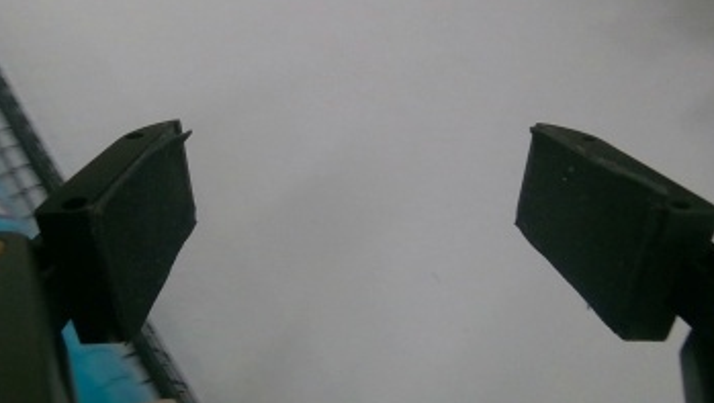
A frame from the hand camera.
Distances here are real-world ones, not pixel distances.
Calculate the distance from the spot at pixel (277, 43) to the spot at pixel (15, 269). Answer: 224 millimetres.
Which of these is closer to the viewer: the spot at pixel (696, 50) or the spot at pixel (15, 269)? Answer: The spot at pixel (15, 269).
The spot at pixel (477, 156) further away than the spot at pixel (674, 238)? Answer: Yes.
If I'm looking through this camera, how far away is the spot at pixel (25, 76)? Answer: 217 millimetres.
If you measured straight from the spot at pixel (477, 156) to the spot at pixel (696, 50) with a ruler, what would you get? Answer: 222 millimetres.
Give me the depth of the spot at pixel (381, 291). Answer: 204 millimetres.
